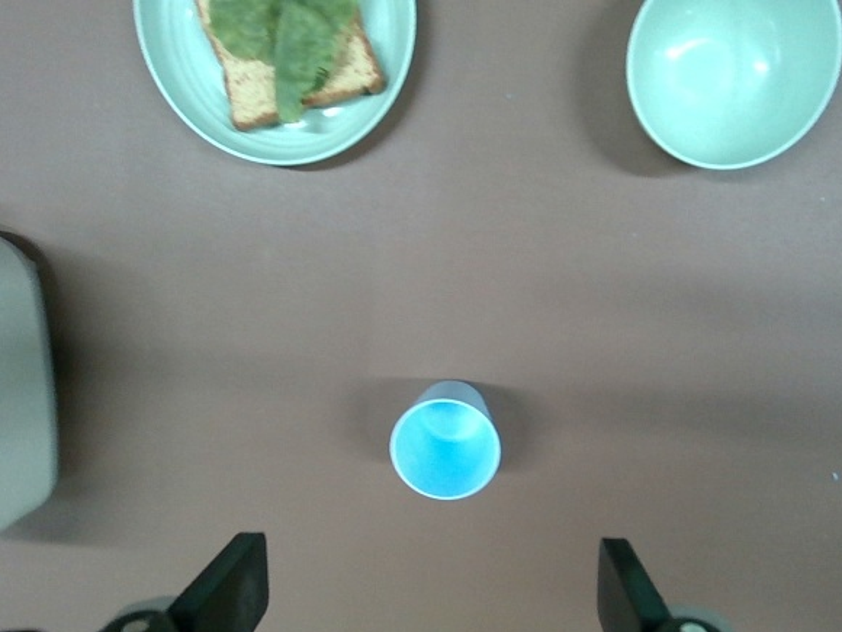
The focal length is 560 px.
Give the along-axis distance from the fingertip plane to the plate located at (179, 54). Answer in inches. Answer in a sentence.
Depth-wise, along the approach, the plate located at (179, 54) lies in front of the fingers by 10.6 inches.
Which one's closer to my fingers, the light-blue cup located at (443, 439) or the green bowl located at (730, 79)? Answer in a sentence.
Measured against the light-blue cup located at (443, 439) and the green bowl, the gripper tips sit closer to the light-blue cup.
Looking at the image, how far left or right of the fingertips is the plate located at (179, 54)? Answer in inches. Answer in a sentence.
The side offset from the fingertips to the plate located at (179, 54) works out to 8.0 inches left.
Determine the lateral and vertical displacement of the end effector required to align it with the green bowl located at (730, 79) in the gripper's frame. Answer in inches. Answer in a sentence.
The alignment correction needed for the green bowl located at (730, 79) in the gripper frame is 7.8 inches right and 9.4 inches up.
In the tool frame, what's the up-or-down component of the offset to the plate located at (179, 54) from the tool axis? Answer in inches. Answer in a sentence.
To bring the jaws onto the plate located at (179, 54) vertically in the wrist view, the gripper should travel 10.3 inches up.
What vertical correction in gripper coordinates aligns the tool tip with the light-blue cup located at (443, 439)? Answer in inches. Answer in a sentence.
The up/down move of the end effector in its own frame that lines it up with the light-blue cup located at (443, 439) is 1.5 inches down.
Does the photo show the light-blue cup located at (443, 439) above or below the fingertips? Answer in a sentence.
The light-blue cup located at (443, 439) appears above the fingertips in the photo.
